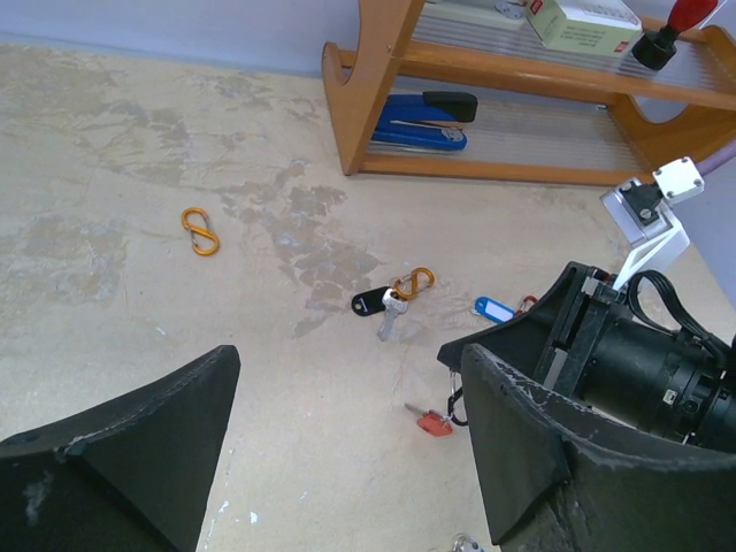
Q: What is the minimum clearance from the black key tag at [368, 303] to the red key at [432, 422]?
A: About 85 mm
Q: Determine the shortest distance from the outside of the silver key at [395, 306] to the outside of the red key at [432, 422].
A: About 59 mm
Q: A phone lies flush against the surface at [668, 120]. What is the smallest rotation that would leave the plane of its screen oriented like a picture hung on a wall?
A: About 1 deg
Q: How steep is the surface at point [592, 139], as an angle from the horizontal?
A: About 1 deg
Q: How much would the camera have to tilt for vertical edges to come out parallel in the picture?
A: About 56 deg
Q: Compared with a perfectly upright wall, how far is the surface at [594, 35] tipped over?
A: About 3 deg
